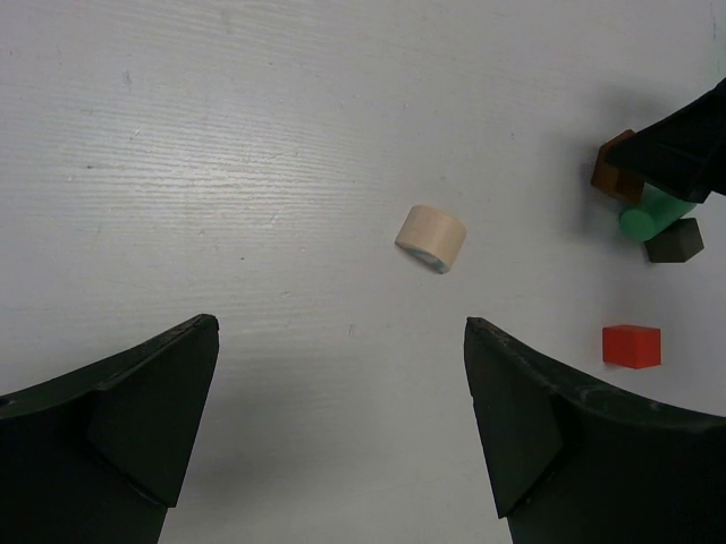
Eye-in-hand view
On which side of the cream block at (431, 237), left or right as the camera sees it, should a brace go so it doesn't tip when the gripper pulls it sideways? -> left
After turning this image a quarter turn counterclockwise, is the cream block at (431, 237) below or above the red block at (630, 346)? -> below
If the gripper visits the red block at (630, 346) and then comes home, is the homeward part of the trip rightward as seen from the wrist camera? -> no
